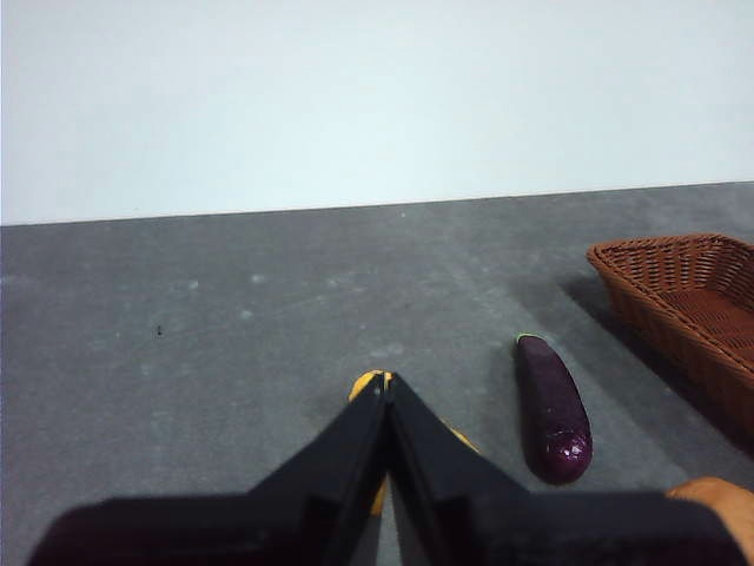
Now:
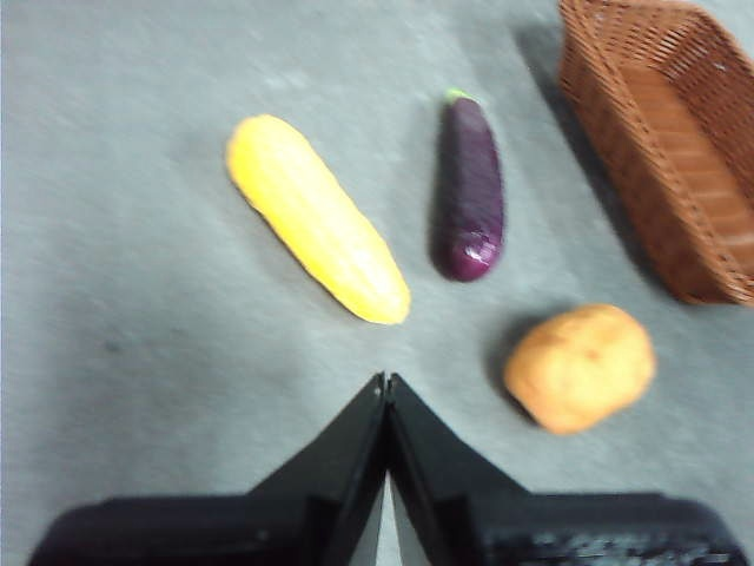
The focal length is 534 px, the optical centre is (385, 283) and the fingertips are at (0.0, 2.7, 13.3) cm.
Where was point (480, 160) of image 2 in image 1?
[552, 376]
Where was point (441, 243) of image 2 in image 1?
[535, 450]
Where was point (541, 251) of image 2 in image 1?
[639, 450]
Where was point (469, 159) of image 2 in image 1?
[541, 376]
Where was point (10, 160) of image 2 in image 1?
[195, 434]
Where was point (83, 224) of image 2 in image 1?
[244, 471]
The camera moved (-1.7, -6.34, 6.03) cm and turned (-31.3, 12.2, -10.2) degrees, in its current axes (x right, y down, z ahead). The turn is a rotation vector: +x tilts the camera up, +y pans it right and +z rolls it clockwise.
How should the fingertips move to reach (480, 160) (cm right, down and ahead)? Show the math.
Match in image 1: (552, 376)
Lens distortion: small
Without the rotation = (552, 376) rotated by (31.3, -12.2, 10.2) degrees = (444, 95)
Disparity in y = 95 - 160 = -65 px
Pixels from centre = 95 - 283 = -188 px
Depth = (focal length × move down - pixels from centre × move ahead) / disparity = (534 × (-6.34) - (-188) × 6.03) / (-65) = (-3385.56 - (-1133.64)) / (-65) = -2251.92 / (-65) = 34.6 cm
Right of the camera = (x - centre x) × depth / focal length = (480 - 385) × 34.6 / 534 = 6.2 cm
Down from the camera = (y - centre y) × depth / focal length = (160 - 283) × 34.6 / 534 = -8.0 cm
From the fingertips = (right, down, depth) - fingertips = (6.2, -8.0, 34.6) - (0.0, 2.7, 13.3) = (6.2, -10.7, 21.3) cm
Would the fingertips close on that exact spot? no
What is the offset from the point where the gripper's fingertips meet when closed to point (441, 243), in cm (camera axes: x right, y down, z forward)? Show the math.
Match in image 1: (535, 450)
Lens distortion: small
Without the rotation = (535, 450) rotated by (31.3, -12.2, 10.2) degrees = (409, 163)
Disparity in y = 163 - 243 = -80 px
Pixels from centre = 163 - 283 = -120 px
Depth = (focal length × move down - pixels from centre × move ahead) / disparity = (534 × (-6.34) - (-120) × 6.03) / (-80) = (-3385.56 - (-723.6)) / (-80) = -2661.96 / (-80) = 33.3 cm
Right of the camera = (x - centre x) × depth / focal length = (441 - 385) × 33.3 / 534 = 3.5 cm
Down from the camera = (y - centre y) × depth / focal length = (243 - 283) × 33.3 / 534 = -2.5 cm
From the fingertips = (right, down, depth) - fingertips = (3.5, -2.5, 33.3) - (0.0, 2.7, 13.3) = (3.5, -5.2, 20.0) cm
Would the fingertips close on that exact spot? no
